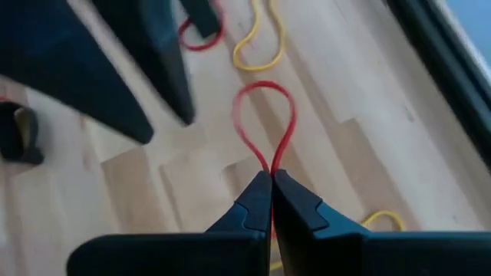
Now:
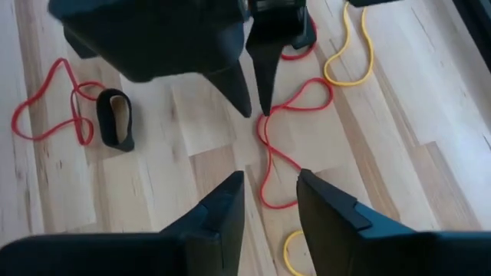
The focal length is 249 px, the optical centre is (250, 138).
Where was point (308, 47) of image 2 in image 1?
[216, 34]
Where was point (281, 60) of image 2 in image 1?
[187, 51]
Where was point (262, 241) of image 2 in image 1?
hidden
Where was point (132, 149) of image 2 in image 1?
[41, 162]
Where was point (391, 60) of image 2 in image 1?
[304, 38]
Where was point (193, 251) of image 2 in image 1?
on the gripper
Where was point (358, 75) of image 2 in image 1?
[270, 57]
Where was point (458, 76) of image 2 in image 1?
[375, 46]
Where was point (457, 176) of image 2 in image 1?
[379, 153]
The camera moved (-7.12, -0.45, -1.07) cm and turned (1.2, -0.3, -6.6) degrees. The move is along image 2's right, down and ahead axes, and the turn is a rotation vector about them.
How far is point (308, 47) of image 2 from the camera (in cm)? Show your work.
In image 1: (216, 34)
Lens distortion: small
With the camera's turn undone = (216, 34) rotated by (-1.2, 0.3, 6.6) degrees = (229, 37)
Shift in x = 229 - 308 = -79 px
Pixels from centre = 229 - 250 = -21 px
Depth = (focal length * move right - pixels from centre * move ahead) / shift = (249 * (-7.12) - (-21) * (-1.07)) / (-79) = (-1772.88 - 22.47) / (-79) = -1795.35 / (-79) = 22.7 cm
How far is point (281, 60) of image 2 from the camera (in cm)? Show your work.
In image 1: (187, 51)
Lens distortion: small
With the camera's turn undone = (187, 51) rotated by (-1.2, 0.3, 6.6) degrees = (199, 50)
Shift in x = 199 - 281 = -82 px
Pixels from centre = 199 - 250 = -51 px
Depth = (focal length * move right - pixels from centre * move ahead) / shift = (249 * (-7.12) - (-51) * (-1.07)) / (-82) = (-1772.88 - 54.57) / (-82) = -1827.45 / (-82) = 22.3 cm
